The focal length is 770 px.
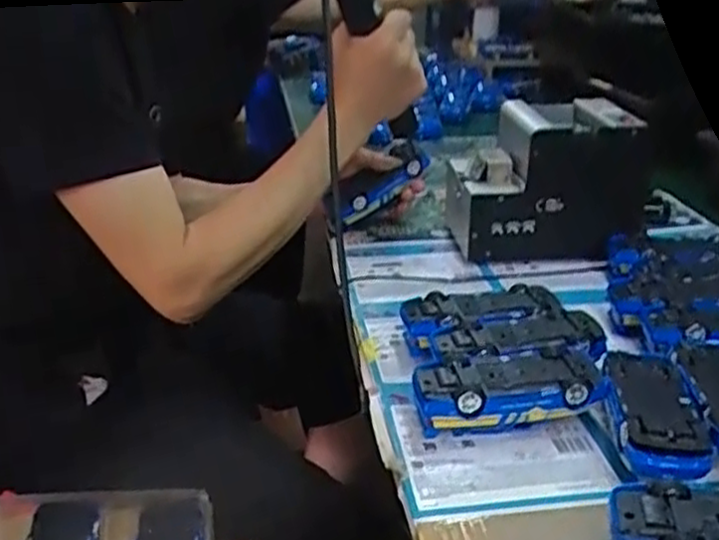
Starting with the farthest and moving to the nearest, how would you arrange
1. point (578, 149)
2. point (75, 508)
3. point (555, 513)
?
1. point (578, 149)
2. point (75, 508)
3. point (555, 513)

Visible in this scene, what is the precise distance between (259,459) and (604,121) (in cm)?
54.1

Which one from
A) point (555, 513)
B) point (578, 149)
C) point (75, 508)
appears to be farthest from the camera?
point (578, 149)

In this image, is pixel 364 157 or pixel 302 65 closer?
pixel 364 157

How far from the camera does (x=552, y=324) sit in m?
0.615

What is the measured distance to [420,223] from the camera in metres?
0.945

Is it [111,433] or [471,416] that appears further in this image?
[111,433]

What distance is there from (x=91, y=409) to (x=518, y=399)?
1.641 feet

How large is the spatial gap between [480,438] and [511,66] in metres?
1.407

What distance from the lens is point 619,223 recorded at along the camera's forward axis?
82.2 cm

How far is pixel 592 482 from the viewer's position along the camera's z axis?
1.638 feet

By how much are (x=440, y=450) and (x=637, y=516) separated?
0.147 metres

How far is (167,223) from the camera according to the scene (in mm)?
846

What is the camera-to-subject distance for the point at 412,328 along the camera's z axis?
24.86 inches

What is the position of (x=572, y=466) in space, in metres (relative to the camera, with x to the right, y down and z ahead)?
(0.143, 0.133, 0.518)

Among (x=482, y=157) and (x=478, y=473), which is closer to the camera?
(x=478, y=473)

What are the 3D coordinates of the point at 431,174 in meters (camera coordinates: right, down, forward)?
(0.100, -0.133, 1.075)

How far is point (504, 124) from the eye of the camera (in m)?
0.868

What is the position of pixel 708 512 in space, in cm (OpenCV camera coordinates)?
(19.0, 13.2, 42.0)

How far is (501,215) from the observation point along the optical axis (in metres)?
0.811

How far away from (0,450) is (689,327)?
68.8 centimetres

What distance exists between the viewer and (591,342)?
0.587 m

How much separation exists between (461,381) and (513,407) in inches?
1.55
